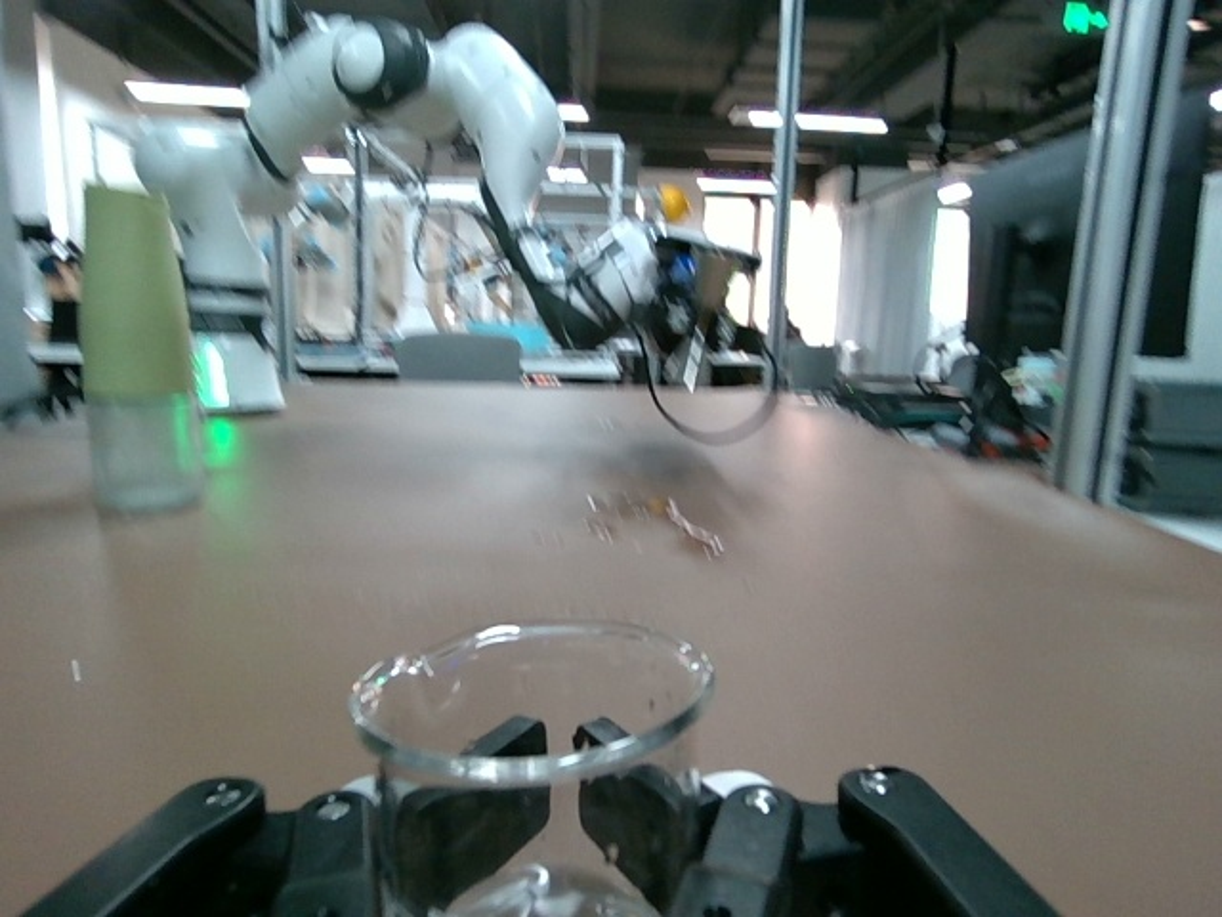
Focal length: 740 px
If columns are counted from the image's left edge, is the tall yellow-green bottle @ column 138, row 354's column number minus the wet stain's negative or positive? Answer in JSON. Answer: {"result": "negative"}
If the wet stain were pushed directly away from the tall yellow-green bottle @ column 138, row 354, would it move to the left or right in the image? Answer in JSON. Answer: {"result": "right"}
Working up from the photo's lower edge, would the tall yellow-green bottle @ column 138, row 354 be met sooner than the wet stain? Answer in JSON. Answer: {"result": "no"}
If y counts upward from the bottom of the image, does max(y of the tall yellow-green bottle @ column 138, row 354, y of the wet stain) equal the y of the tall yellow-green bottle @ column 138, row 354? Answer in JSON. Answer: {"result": "yes"}
